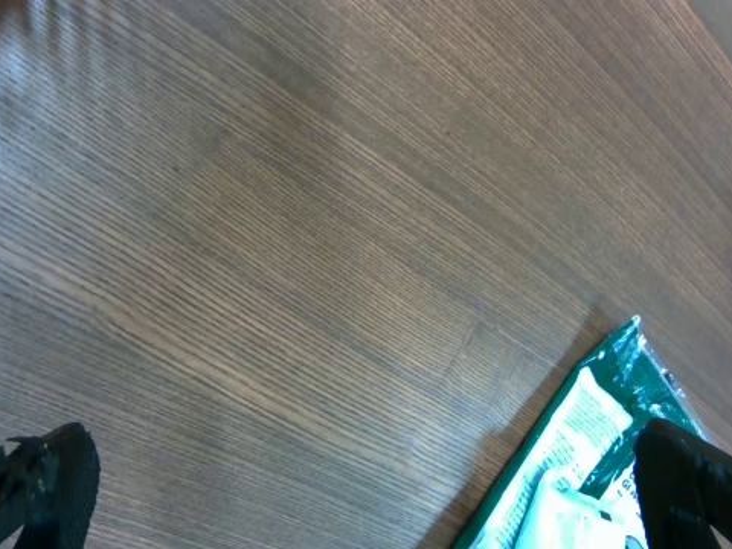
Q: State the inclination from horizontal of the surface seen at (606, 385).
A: 5 degrees
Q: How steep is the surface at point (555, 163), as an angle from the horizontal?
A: 0 degrees
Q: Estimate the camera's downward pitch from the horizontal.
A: 68 degrees
